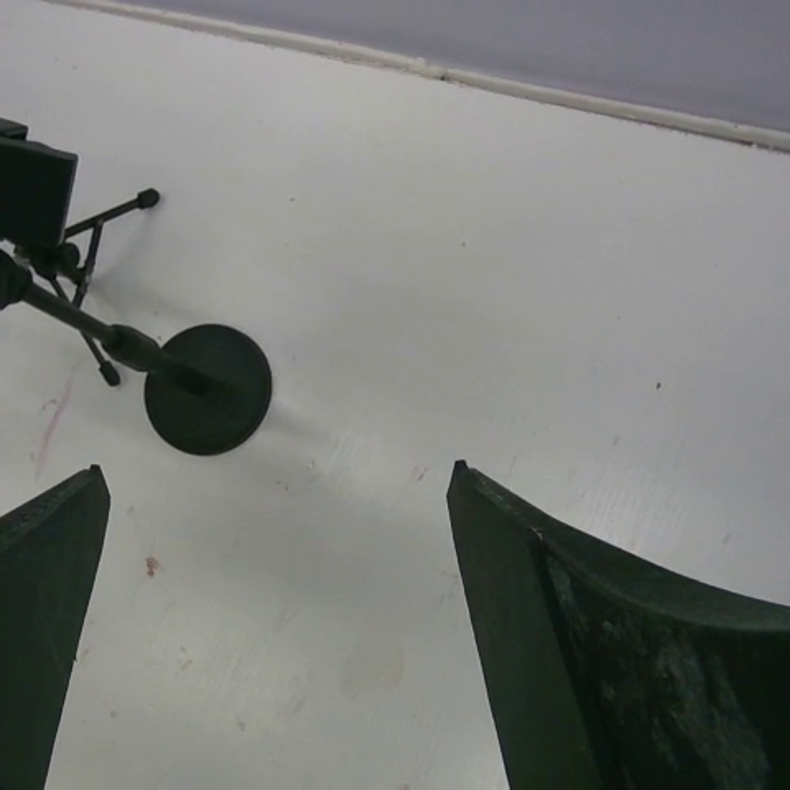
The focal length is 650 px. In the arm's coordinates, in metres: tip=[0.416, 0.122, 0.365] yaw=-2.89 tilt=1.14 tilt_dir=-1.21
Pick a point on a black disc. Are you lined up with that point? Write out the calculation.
Black disc: at (198, 427)
Spot straight below the gripper: (416, 541)
Offset right in the picture ≈ -0.170 m
Offset up in the picture ≈ 0.095 m
Picture right, in the arm's axes = (cos(yaw), sin(yaw)) = (cos(-2.89), sin(-2.89)) = (-0.969, -0.249)
Picture up, in the arm's axes = (-sin(yaw), cos(yaw)) = (0.249, -0.969)
Move = offset right × picture right + offset up × picture up = -0.170 × (-0.969, -0.249) + 0.095 × (0.249, -0.969) = (0.188, -0.050) m
New position = tip + move = (0.416, 0.122) + (0.188, -0.050) = (0.604, 0.072) m
Length of the move = √(0.188² + (-0.050)²) = 0.195 m
Lined up (within 0.02 m)? 0.195 ≥ 0.02, so no
